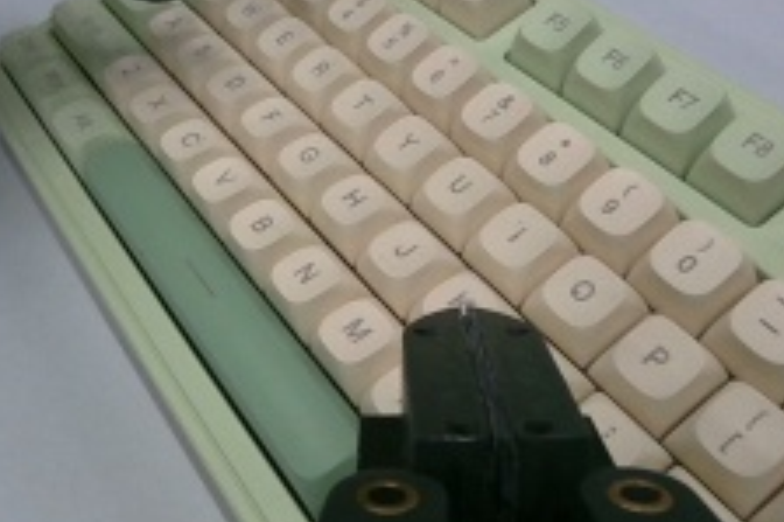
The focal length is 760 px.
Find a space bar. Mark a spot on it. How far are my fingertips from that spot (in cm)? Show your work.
Where the fingertips would meet: pixel (457, 366), depth ≈ 11.2 cm
Space bar: pixel (292, 408), depth ≈ 14.7 cm
Ahead = object depth − fingertip depth = 14.7 − 11.2 = 3.5 cm
Right of the fingertips ≈ -2.9 cm
Down from the fingertips ≈ 1.0 cm
Distance = √(ahead² + right² + down²) = √(3.5² + (-2.9)² + 1.0²) = 4.7 cm
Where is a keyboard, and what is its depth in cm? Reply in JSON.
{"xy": [344, 145], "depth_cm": 18.7}
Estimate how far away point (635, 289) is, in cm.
14.8
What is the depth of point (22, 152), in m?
0.212
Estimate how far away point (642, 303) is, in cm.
14.4
